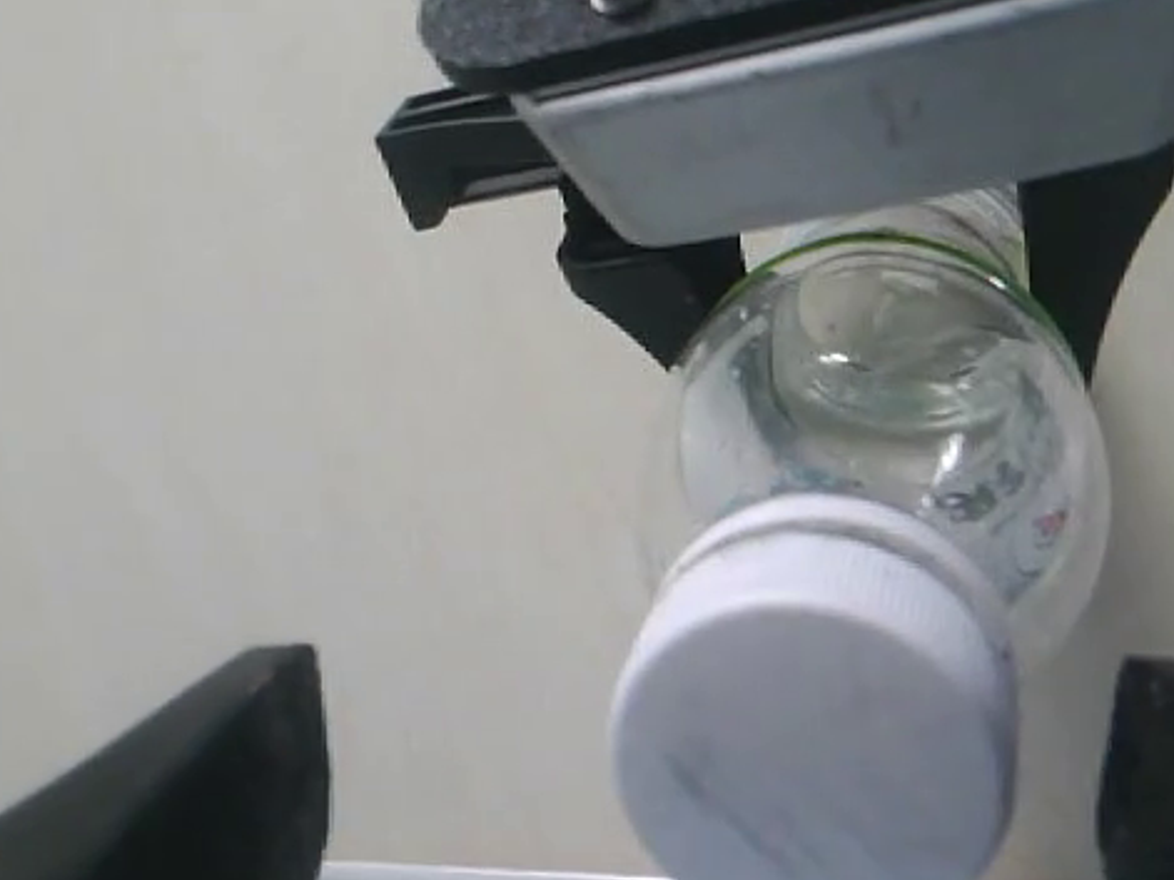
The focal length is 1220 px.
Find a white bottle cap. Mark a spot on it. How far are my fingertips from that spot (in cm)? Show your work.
Where the fingertips would meet: at (732, 743), depth ≈ 12.0 cm
White bottle cap: at (811, 726), depth ≈ 10.4 cm
Forward = object depth − fingertip depth = 10.4 − 12.0 = -1.6 cm
Right of the fingertips ≈ 0.6 cm
Down from the fingertips ≈ -0.6 cm
Straight-line distance = √(forward² + right² + down²) = √((-1.6)² + 0.6² + (-0.6)²) = 1.8 cm
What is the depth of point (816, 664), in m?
0.10
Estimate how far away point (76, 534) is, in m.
0.41
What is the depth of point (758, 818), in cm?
10.8
